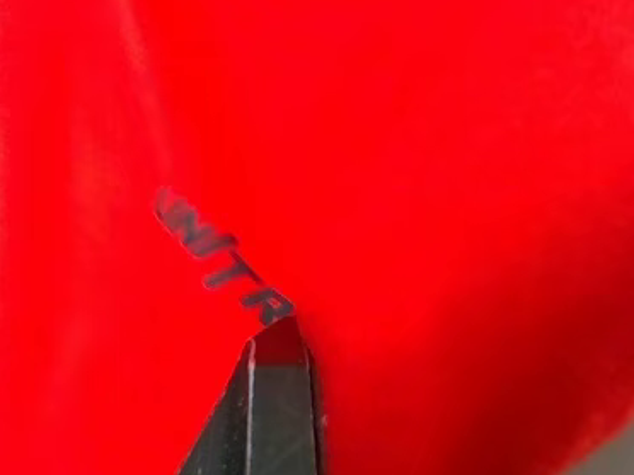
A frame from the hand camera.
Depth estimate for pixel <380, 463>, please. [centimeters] ~6.6 centimeters.
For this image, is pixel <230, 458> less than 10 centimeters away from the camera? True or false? True.
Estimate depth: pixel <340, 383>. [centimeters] ~6.8 centimeters.
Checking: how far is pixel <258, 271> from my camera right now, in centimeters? ~10.0 centimeters.
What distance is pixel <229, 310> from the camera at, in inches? ~4.0 inches.
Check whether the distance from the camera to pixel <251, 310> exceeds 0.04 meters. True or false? True.
